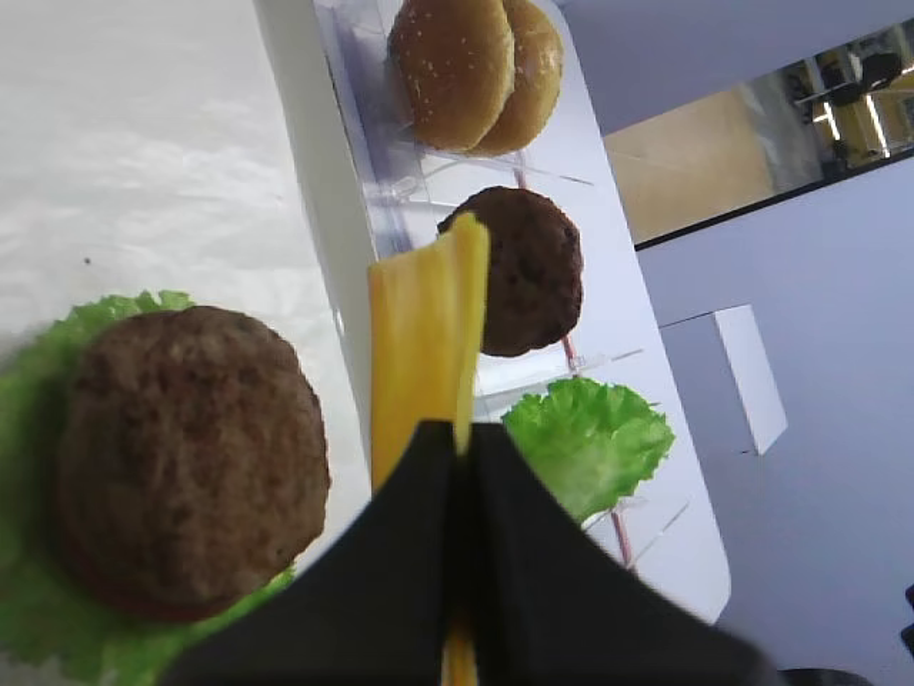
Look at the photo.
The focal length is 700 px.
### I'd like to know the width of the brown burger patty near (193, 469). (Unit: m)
It's about 0.079 m across.

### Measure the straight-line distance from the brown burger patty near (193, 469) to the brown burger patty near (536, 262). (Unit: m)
Approximately 0.202 m.

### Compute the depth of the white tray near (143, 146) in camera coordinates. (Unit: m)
The white tray near (143, 146) sits about 0.272 m away.

